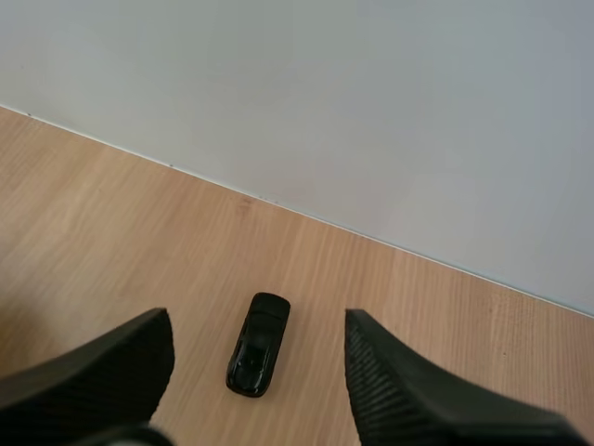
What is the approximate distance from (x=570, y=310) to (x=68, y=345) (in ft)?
1.227

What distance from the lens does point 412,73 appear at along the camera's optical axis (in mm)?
173

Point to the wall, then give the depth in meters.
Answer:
(371, 111), 0.199 meters

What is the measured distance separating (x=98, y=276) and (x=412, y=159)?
0.748ft

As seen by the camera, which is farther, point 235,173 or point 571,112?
point 235,173

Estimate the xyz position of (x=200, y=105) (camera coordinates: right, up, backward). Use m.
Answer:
(-0.065, 0.081, -0.239)

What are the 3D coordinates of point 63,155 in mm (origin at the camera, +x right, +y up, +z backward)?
(-200, 60, -303)

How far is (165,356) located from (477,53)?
0.569ft

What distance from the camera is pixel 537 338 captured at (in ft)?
0.896

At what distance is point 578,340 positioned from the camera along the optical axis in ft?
0.907

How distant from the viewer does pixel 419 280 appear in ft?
0.938

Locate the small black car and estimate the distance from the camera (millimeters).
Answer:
(258,355), 223 millimeters

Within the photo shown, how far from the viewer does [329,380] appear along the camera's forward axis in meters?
0.239

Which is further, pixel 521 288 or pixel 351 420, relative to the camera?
pixel 521 288

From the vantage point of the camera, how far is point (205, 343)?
242mm

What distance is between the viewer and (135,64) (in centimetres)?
22.7

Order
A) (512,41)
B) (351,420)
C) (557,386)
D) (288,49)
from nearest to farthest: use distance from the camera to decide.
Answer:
(512,41)
(288,49)
(351,420)
(557,386)

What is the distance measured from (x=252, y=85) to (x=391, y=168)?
9.9cm

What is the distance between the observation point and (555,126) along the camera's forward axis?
17.1cm
